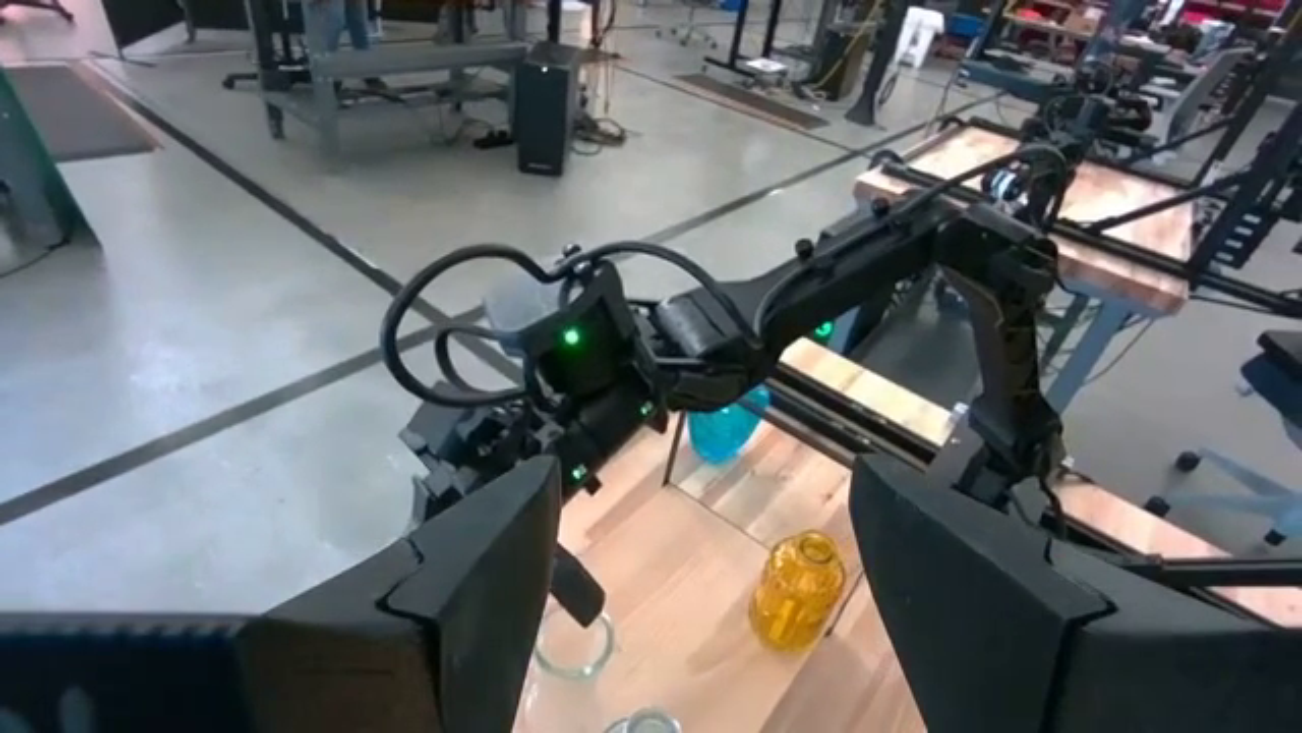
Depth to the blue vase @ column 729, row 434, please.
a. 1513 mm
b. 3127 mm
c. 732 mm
c. 732 mm
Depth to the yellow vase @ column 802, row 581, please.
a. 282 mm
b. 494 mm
b. 494 mm
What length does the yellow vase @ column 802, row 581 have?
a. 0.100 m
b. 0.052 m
a. 0.100 m
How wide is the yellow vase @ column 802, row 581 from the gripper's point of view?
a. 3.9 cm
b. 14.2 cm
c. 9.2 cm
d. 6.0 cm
d. 6.0 cm
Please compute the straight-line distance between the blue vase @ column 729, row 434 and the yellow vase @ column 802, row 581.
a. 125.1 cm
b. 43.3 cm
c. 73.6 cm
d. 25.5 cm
d. 25.5 cm
